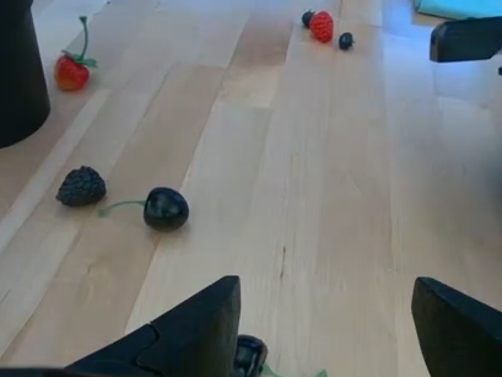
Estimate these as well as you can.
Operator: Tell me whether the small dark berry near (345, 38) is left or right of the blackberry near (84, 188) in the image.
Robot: right
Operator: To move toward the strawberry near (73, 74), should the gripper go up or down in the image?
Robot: up
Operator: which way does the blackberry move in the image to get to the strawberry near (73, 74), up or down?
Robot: up
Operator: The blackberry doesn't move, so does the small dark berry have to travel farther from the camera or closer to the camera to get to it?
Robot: closer
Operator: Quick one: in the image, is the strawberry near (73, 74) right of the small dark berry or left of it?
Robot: left
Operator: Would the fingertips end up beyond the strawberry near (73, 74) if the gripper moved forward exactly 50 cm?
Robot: yes
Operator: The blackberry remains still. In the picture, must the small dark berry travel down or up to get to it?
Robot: down
